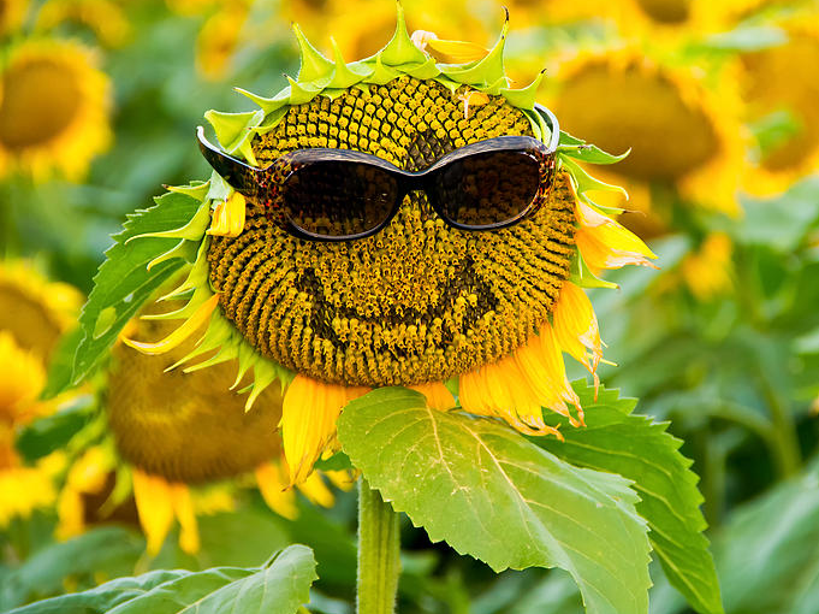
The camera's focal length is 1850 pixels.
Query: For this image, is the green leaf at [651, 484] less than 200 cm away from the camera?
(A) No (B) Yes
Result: B
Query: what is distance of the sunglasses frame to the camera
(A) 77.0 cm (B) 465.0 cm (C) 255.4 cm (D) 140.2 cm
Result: A
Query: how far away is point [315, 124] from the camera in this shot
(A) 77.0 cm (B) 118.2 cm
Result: A
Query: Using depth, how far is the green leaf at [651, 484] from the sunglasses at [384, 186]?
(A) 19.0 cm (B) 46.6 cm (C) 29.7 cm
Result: A
